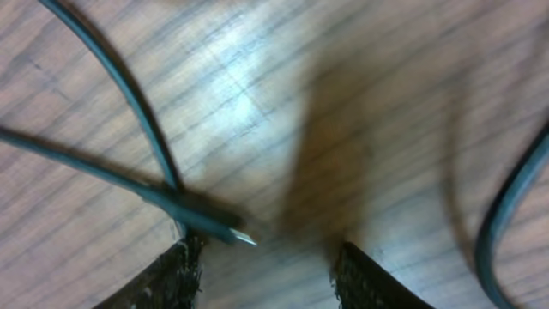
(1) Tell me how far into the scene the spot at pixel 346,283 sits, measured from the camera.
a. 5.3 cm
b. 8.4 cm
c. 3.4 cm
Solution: b.
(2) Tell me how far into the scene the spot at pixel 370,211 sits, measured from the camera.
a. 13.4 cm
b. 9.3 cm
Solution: b.
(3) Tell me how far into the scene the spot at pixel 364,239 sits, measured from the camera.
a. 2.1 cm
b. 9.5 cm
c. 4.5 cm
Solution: b.
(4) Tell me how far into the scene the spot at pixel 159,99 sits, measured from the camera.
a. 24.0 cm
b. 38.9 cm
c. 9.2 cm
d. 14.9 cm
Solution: c.
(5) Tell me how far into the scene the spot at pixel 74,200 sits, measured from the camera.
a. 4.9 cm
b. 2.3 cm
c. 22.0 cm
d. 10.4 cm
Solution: d.
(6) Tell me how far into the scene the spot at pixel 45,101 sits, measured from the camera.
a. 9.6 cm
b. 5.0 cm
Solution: a.
